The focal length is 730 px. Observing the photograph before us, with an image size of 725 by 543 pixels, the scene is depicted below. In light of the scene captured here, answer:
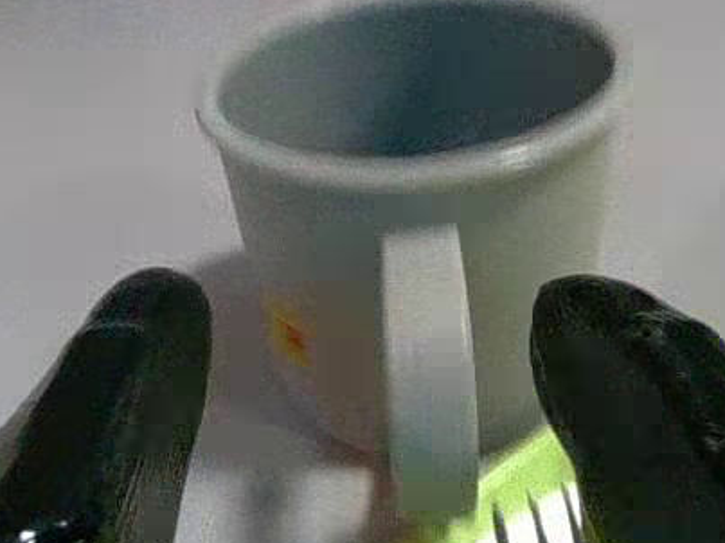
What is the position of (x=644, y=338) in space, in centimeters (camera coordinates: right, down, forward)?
(2.9, 0.7, 7.7)

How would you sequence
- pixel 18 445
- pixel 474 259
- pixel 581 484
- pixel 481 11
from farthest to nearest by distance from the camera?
pixel 481 11
pixel 474 259
pixel 581 484
pixel 18 445

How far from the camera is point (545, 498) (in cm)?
13.8

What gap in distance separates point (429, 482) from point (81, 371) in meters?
0.06

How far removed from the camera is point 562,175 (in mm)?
125

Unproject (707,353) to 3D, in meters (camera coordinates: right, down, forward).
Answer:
(0.034, 0.008, 0.073)

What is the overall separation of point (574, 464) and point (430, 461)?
0.81 inches

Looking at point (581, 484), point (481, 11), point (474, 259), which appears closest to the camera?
point (581, 484)

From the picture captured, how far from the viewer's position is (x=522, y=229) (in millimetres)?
127

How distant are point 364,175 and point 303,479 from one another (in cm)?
7.3

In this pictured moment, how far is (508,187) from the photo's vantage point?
119 millimetres

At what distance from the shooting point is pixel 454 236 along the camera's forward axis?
120 millimetres

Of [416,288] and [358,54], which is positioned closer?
[416,288]

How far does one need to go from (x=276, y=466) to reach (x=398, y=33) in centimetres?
10.5

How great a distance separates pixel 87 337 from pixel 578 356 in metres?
0.06

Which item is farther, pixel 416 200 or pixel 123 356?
pixel 416 200

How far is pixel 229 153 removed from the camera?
0.425ft

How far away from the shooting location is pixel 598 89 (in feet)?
0.48

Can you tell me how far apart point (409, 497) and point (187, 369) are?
0.05m

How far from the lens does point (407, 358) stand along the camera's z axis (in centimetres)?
10.6

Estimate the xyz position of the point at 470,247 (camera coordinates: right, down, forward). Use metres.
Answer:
(0.018, -0.004, 0.126)

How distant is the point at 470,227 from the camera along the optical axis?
122 mm

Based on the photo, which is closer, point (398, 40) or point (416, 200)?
point (416, 200)
